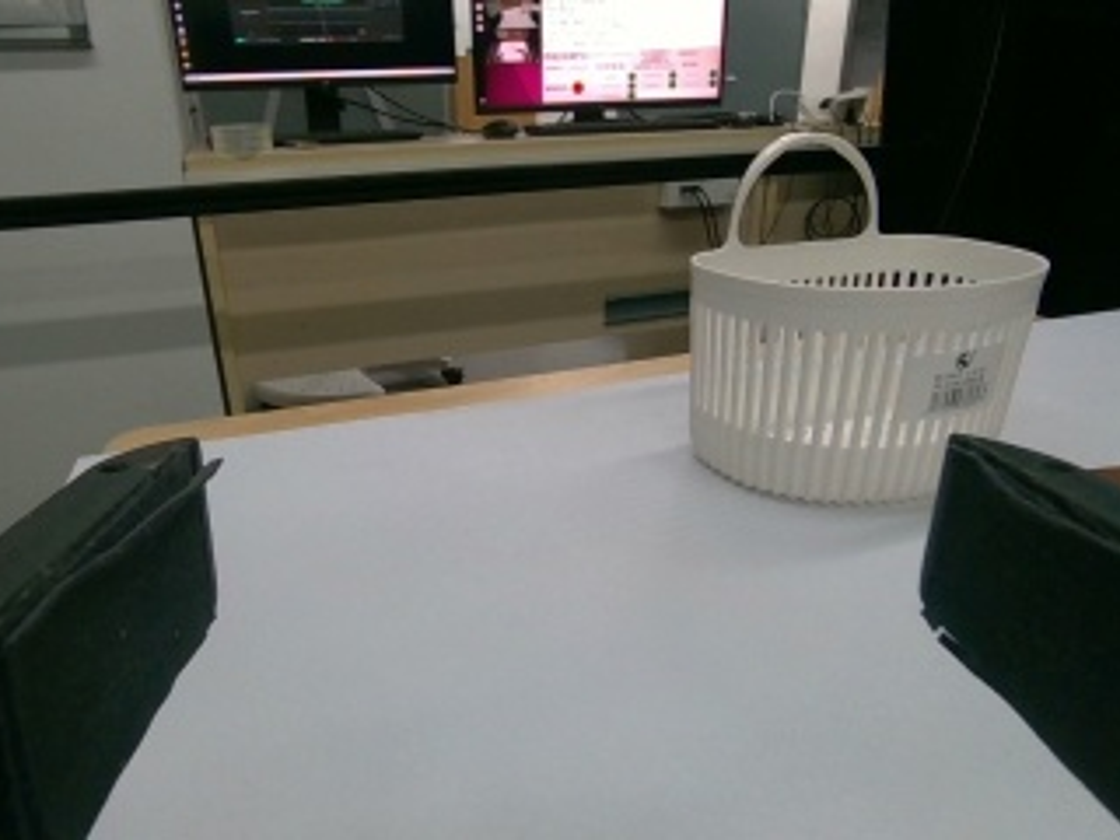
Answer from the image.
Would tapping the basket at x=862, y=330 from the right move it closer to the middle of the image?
yes
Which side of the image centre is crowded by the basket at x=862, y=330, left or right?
right
